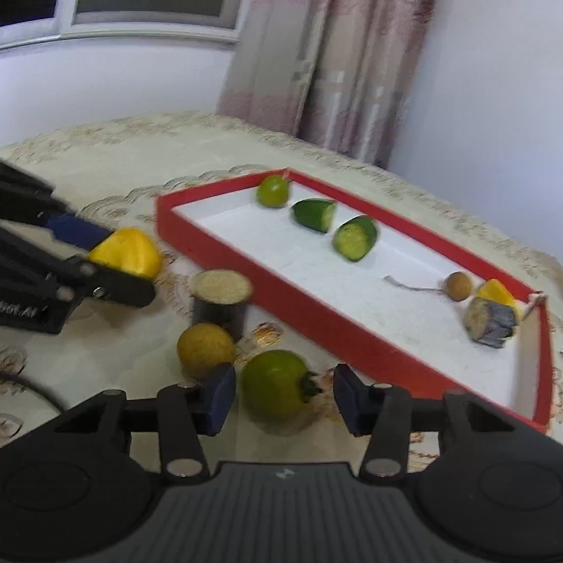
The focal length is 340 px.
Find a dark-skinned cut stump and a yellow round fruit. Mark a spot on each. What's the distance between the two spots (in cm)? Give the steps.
Dark-skinned cut stump: at (221, 302), depth ≈ 17.7 cm
Yellow round fruit: at (204, 349), depth ≈ 16.1 cm
Gap in the image plane ≈ 2.3 cm
Depth gap = 17.7 − 16.1 = 1.6 cm
Straight-line distance = √(gap in the image plane² + depth gap²) = √(2.3² + 1.6²) = 2.8 cm
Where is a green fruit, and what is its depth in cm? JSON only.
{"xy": [276, 383], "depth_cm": 15.0}
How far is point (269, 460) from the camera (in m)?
0.144
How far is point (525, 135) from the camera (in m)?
0.809
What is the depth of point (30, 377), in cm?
14.0
